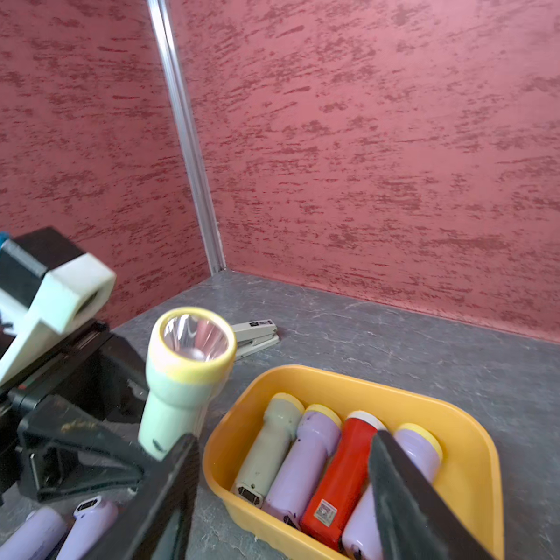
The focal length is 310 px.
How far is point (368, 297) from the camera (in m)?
0.67
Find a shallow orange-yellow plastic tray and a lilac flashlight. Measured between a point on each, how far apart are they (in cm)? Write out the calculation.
Shallow orange-yellow plastic tray: at (467, 483), depth ≈ 29.3 cm
Lilac flashlight: at (296, 481), depth ≈ 28.8 cm
Offset across the image ≈ 16.0 cm
Depth offset = 29.3 - 28.8 = 0.5 cm
Total distance = √(offset across the image² + depth offset²) = √(16.0² + 0.5²) = 16.0 cm
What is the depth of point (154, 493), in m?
0.07
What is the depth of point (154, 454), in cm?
18.0
